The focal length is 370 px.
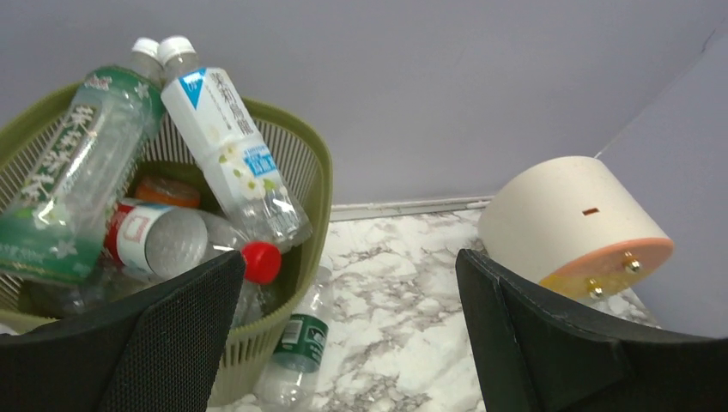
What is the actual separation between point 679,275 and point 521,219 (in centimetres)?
45.7

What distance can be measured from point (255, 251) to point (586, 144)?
0.82 metres

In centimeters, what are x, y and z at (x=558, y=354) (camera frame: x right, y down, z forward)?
(3.8, 2.8, 7.3)

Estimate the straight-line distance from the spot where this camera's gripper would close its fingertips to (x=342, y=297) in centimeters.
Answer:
46.8

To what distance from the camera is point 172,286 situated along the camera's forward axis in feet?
0.34

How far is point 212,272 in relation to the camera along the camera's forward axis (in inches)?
4.72

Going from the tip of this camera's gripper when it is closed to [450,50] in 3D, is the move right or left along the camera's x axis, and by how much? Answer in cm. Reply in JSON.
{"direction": "right", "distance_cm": 12.0}

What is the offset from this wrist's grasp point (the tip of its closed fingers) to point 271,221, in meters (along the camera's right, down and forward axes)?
(-0.075, -0.010, 0.172)

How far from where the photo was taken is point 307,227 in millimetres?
342

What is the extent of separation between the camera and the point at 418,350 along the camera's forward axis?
0.58 metres

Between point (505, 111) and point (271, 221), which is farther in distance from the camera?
point (505, 111)

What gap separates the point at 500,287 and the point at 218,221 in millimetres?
292

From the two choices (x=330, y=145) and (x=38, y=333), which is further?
(x=330, y=145)

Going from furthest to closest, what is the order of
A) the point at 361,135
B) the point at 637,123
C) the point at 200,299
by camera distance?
the point at 637,123 > the point at 361,135 > the point at 200,299

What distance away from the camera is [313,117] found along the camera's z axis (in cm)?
52.6

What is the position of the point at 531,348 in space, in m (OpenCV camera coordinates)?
(0.038, 0.031, 0.085)

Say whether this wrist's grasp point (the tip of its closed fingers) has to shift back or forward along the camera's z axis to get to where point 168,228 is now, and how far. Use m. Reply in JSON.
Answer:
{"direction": "forward", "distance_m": 0.167}

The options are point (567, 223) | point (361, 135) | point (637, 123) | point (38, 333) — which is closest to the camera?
point (38, 333)

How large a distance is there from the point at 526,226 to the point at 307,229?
14.74 inches

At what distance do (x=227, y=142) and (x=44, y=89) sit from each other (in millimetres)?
246

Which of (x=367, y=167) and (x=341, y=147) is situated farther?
(x=367, y=167)

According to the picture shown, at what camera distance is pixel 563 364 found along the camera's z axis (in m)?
0.07

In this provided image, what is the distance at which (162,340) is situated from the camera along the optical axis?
9.1 centimetres

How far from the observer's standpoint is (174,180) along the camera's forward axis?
1.423ft

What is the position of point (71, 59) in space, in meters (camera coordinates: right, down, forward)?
(-0.298, -0.153, 0.372)

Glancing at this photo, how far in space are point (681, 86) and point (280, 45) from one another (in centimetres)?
78.9

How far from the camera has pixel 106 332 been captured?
0.07 meters
